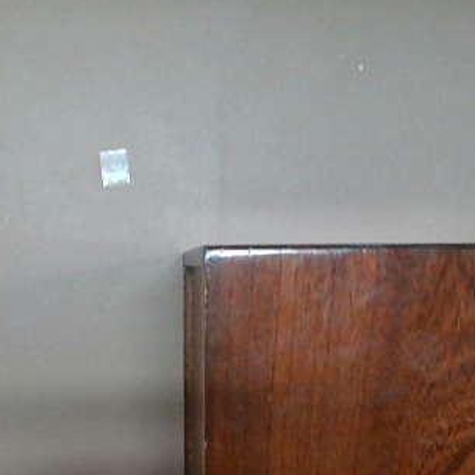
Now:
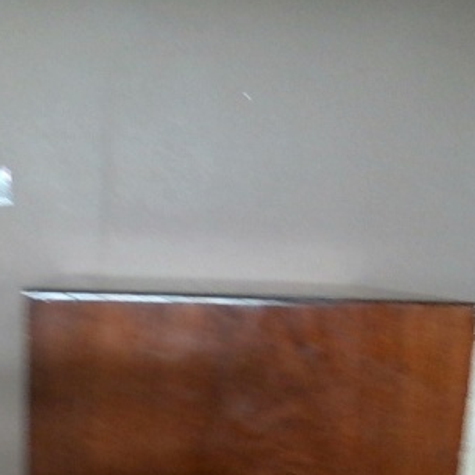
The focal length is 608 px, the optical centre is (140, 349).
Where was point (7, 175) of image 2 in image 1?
[123, 156]
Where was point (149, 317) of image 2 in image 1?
[325, 268]
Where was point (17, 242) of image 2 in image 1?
[136, 223]
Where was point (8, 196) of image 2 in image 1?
[126, 176]
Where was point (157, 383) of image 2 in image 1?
[333, 334]
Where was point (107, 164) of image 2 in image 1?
[222, 141]
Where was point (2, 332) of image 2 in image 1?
[122, 312]
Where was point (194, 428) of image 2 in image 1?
[371, 378]
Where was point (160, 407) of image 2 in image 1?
[337, 357]
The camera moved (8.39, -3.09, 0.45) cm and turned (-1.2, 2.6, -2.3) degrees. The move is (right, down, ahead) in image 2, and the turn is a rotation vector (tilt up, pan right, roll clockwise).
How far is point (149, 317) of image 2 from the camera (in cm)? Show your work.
Same point in image 1: (325, 268)
Lens distortion: small
Corrected for the turn = (325, 268) rotated by (1.2, -2.6, 2.3) degrees = (299, 263)
Disparity in x = 299 - 149 = 150 px
Pixels from centre = 299 - 140 = 159 px
Depth = (focal length * move right - pixels from centre * move ahead) / disparity = (608 * 8.39 - 159 * 0.45) / 150 = (5101.12 - 71.55) / 150 = 5029.57 / 150 = 33.5 cm
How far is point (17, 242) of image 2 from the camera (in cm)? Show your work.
Same point in image 1: (136, 223)
Lens distortion: small
Corrected for the turn = (136, 223) rotated by (1.2, -2.6, 2.3) degrees = (114, 209)
Disparity in x = 114 - 17 = 97 px
Pixels from centre = 114 - 140 = -26 px
Depth = (focal length * move right - pixels from centre * move ahead) / disparity = (608 * 8.39 - (-26) * 0.45) / 97 = (5101.12 - (-11.7)) / 97 = 5112.82 / 97 = 52.7 cm
